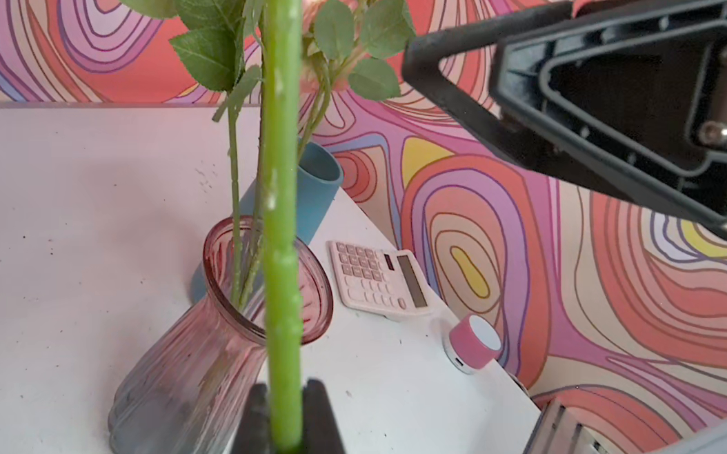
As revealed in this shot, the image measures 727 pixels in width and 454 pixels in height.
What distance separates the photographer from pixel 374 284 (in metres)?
0.73

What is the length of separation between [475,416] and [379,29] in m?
0.55

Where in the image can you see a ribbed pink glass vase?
[183, 388]

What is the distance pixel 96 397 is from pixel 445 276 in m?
0.65

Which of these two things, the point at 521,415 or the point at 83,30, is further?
the point at 521,415

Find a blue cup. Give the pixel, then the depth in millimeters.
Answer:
(314, 187), 438 millimeters

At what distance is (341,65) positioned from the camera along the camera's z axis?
0.32 metres

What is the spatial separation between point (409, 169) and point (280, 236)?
859 millimetres

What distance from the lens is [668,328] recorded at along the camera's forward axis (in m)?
0.77

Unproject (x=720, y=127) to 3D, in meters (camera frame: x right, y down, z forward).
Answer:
(0.104, -0.030, 0.159)

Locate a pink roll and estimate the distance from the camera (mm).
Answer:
(471, 343), 737 mm

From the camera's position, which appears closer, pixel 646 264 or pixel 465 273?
pixel 646 264

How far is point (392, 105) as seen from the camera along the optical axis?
0.90 meters

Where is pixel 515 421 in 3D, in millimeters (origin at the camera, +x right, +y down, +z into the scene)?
(200, 247, 752)

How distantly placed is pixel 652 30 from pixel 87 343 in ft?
1.54

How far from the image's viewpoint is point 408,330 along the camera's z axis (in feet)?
2.43

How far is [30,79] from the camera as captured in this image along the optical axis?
0.57 metres

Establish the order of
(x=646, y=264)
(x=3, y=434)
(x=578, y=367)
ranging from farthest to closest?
(x=578, y=367), (x=646, y=264), (x=3, y=434)

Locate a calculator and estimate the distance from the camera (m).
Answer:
(380, 278), 0.751 m

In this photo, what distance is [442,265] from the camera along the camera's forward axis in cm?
91.7

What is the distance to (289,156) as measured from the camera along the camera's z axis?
6.1cm
